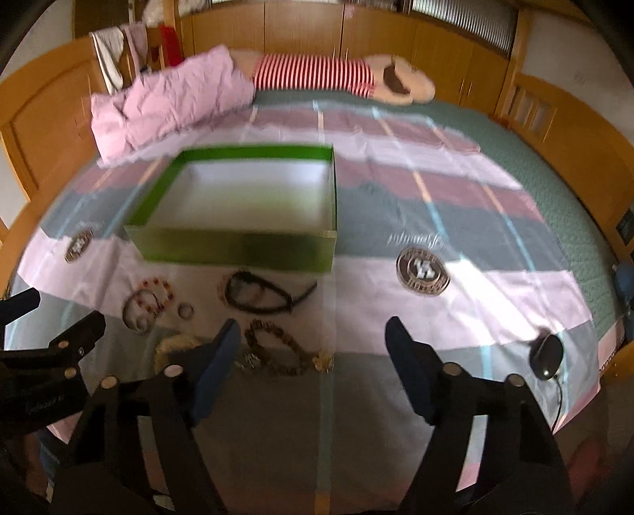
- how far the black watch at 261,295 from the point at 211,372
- 20.8 cm
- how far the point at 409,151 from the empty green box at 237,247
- 48.8 cm
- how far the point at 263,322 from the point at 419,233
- 25.6 cm
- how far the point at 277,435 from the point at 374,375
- 11.6 cm
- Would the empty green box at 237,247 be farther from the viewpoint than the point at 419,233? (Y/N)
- N
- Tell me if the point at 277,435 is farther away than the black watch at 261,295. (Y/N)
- N
